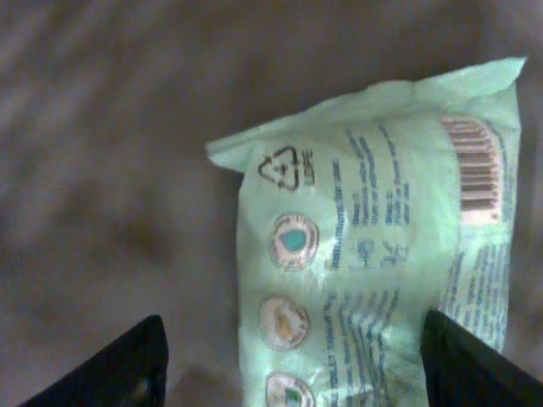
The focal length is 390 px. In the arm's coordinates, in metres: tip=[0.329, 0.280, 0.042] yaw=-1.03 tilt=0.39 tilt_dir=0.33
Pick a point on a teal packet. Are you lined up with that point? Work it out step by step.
Teal packet: pixel (376, 205)
Where the gripper would land: (293, 335)
Gap right in the picture ≈ 0.018 m
Gap up in the picture ≈ 0.034 m
Picture right, in the arm's axes = (cos(yaw), sin(yaw)) = (cos(-1.03), sin(-1.03)) = (0.515, -0.857)
Picture up, in the arm's axes = (-sin(yaw), cos(yaw)) = (0.857, 0.515)
Move = gap right × picture right + gap up × picture up = 0.018 × (0.515, -0.857) + 0.034 × (0.857, 0.515) = (0.038, 0.002) m
New position = tip + move = (0.329, 0.280) + (0.038, 0.002) = (0.367, 0.282) m
Length of the move = √(0.038² + 0.002²) = 0.038 m
Lined up (within 0.02 m)? 0.038 ≥ 0.02, so no
